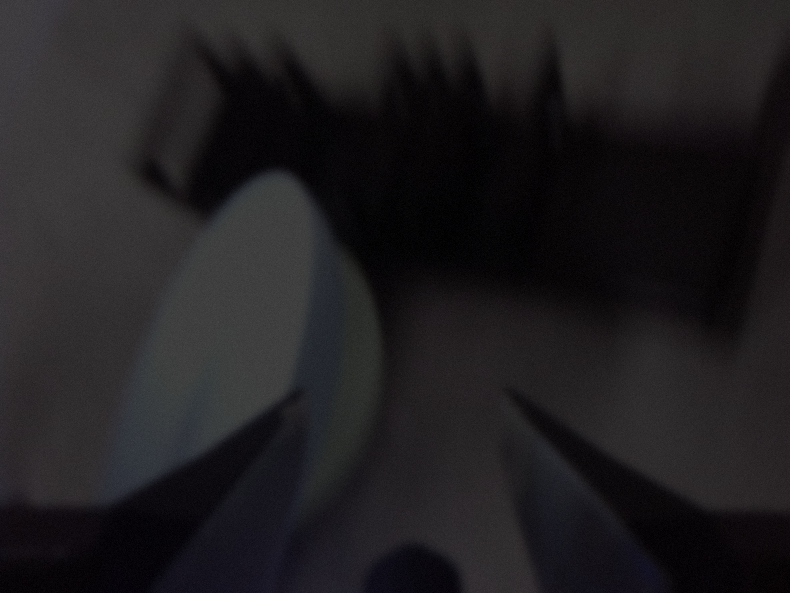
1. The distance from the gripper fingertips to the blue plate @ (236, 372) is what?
About 17.1cm.
